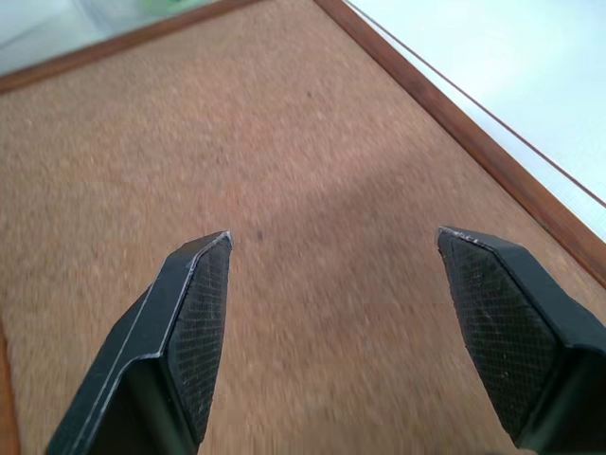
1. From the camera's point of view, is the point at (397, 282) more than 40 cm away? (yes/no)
No.
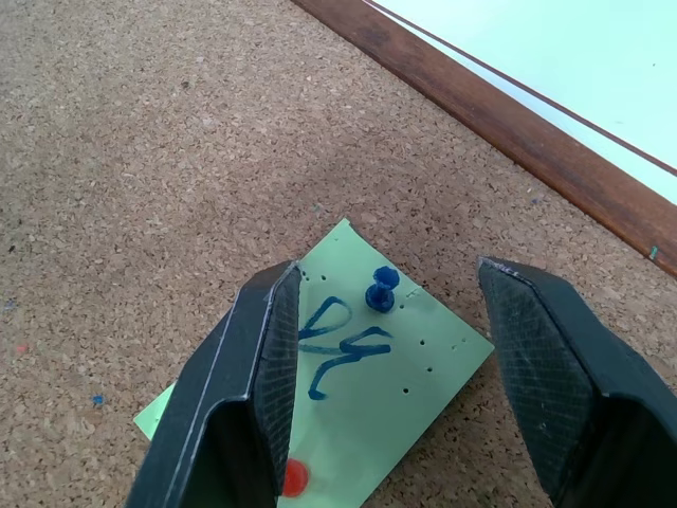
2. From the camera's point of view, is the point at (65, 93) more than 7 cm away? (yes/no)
Yes.
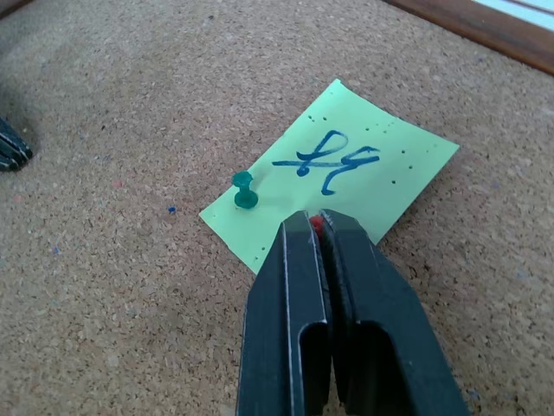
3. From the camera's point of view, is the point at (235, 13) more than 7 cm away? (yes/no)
Yes.
